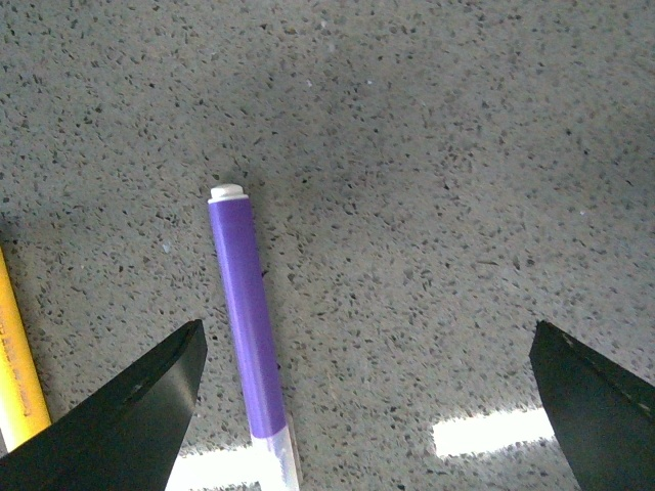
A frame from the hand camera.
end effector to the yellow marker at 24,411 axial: 2.9 cm
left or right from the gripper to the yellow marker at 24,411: left
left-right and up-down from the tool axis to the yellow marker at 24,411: left by 12.8 cm, down by 6.5 cm
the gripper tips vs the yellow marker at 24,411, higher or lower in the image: higher
